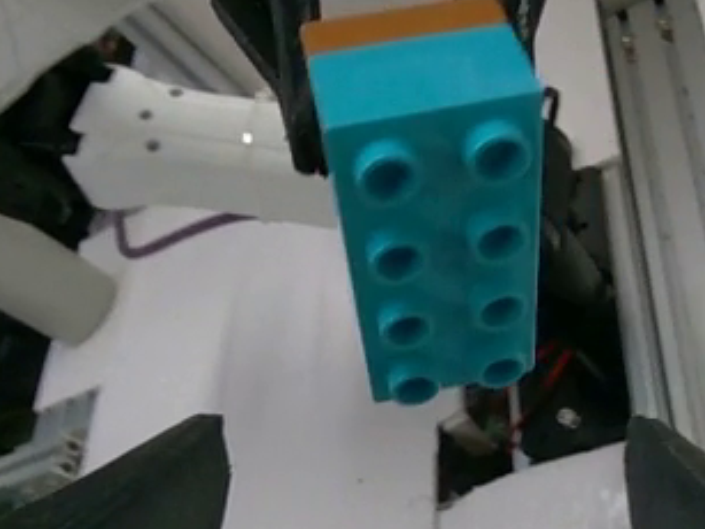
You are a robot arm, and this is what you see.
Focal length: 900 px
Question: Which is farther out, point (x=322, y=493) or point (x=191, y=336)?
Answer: I'd go with point (x=191, y=336).

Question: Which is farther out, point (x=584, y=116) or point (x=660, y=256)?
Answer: I'd go with point (x=584, y=116).

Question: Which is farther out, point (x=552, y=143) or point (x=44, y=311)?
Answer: I'd go with point (x=44, y=311).

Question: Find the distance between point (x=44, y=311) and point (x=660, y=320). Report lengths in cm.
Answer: roughly 57.4 cm

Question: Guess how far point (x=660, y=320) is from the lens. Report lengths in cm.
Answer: About 50.8 cm from the camera.

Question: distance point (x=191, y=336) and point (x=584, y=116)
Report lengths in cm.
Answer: The distance is about 38.1 cm.

